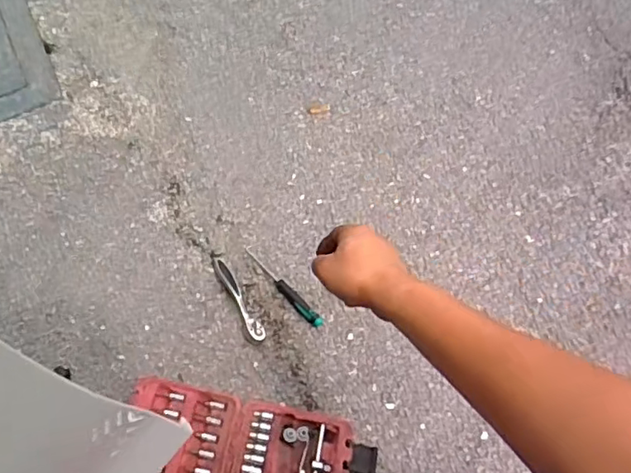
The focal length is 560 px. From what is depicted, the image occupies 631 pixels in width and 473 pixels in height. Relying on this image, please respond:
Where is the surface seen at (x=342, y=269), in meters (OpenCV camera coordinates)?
(0.024, 0.030, 0.524)

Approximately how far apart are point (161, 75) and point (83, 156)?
0.217 m

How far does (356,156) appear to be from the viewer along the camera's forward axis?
37.91 inches

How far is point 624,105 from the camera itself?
104.9cm

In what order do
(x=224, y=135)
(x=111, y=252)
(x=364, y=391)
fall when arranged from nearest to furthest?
(x=364, y=391)
(x=111, y=252)
(x=224, y=135)

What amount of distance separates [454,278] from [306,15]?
1.930 feet

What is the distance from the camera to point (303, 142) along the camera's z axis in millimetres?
974

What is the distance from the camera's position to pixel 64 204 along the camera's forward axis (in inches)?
35.92

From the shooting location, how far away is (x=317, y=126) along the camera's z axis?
0.988 metres

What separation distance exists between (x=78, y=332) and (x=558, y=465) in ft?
2.246

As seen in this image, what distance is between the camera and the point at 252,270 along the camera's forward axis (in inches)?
34.39

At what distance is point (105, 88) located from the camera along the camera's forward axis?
40.03 inches

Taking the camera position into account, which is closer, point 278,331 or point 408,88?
point 278,331

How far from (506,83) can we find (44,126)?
83.8 cm

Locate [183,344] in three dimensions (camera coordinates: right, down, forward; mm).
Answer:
(-196, 159, 821)

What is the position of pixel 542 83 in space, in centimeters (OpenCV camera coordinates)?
(40.7, -27.6, 105.6)

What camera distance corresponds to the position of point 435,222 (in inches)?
36.13

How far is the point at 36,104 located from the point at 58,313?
0.411 m

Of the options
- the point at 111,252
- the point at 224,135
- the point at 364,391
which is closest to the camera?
the point at 364,391

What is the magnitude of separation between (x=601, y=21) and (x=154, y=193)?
0.903 m

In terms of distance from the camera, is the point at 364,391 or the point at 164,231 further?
the point at 164,231

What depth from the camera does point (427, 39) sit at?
3.564ft
